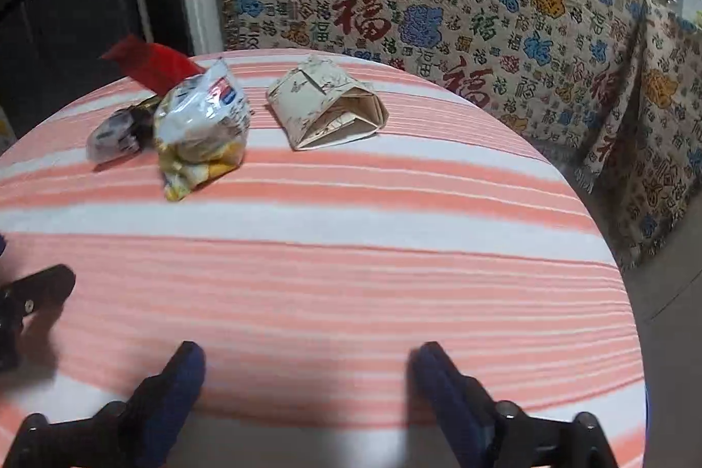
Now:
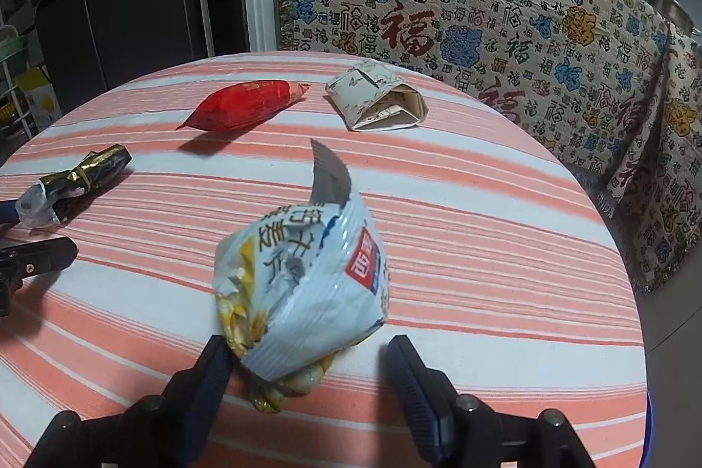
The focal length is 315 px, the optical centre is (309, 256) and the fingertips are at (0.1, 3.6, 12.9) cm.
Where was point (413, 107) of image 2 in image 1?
[370, 111]
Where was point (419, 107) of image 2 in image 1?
[377, 111]
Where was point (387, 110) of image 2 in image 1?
[338, 120]
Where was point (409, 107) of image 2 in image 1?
[365, 111]
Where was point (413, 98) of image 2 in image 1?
[368, 102]
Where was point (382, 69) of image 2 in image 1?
[329, 68]
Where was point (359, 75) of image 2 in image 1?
[303, 78]
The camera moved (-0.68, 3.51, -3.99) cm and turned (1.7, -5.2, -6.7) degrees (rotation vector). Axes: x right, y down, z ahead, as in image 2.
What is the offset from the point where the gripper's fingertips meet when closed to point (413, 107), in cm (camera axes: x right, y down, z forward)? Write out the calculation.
Same point in image 1: (370, 111)
Lens distortion: too large to triangulate
Depth by eye ≈ 22.0 cm
Right of the camera ≈ 8.3 cm
Down from the camera ≈ -11.9 cm
Offset = (right, down, depth) − fingertips = (8.3, -11.9, 22.0) − (0.1, 3.6, 12.9) = (8.2, -15.5, 9.1) cm
Between the fingers? no
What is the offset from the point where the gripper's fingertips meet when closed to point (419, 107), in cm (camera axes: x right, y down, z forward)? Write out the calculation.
Same point in image 1: (377, 111)
Lens distortion: too large to triangulate
Depth by eye ≈ 21.9 cm
Right of the camera ≈ 8.8 cm
Down from the camera ≈ -11.9 cm
Offset = (right, down, depth) − fingertips = (8.8, -11.9, 21.9) − (0.1, 3.6, 12.9) = (8.7, -15.5, 9.0) cm
Between the fingers? no
